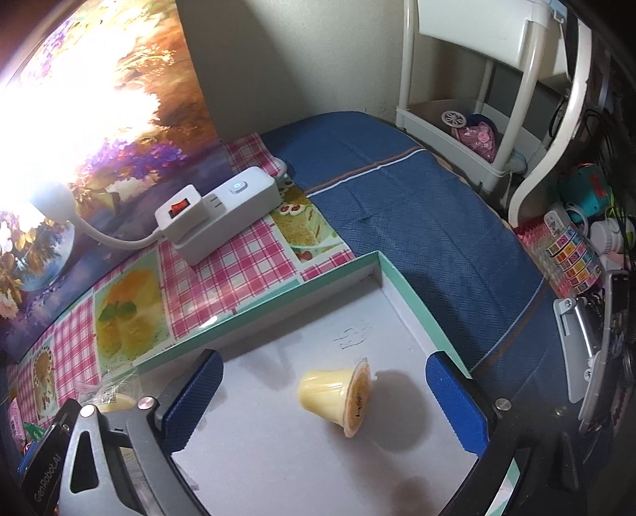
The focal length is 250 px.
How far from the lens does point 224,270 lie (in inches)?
8.26

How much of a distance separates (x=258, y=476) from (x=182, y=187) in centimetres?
27.6

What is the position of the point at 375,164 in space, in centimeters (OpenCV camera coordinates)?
(6.3, -13.9, 26.6)

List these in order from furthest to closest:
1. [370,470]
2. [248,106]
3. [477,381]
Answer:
1. [248,106]
2. [477,381]
3. [370,470]

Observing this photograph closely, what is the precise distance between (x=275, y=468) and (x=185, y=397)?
0.11m

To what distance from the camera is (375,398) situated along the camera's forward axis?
0.15m

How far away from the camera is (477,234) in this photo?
0.21 metres

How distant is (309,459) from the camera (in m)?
0.13

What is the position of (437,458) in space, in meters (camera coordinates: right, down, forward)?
(0.082, 0.128, 0.125)

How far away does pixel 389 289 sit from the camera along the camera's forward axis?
0.18 metres

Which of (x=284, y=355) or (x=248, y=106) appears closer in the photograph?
(x=284, y=355)

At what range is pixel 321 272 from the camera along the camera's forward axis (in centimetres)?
20.1

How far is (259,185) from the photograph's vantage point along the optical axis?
217 mm

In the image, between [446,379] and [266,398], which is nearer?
[446,379]

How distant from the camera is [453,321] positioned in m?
0.17

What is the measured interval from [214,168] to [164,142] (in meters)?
0.06

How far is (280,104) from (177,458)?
1.467 ft

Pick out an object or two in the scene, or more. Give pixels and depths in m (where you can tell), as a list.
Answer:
- white power strip [222, 210]: 0.204 m
- box [402, 286]: 0.165 m
- jelly cup [336, 395]: 0.121 m
- white shelf rack [477, 119]
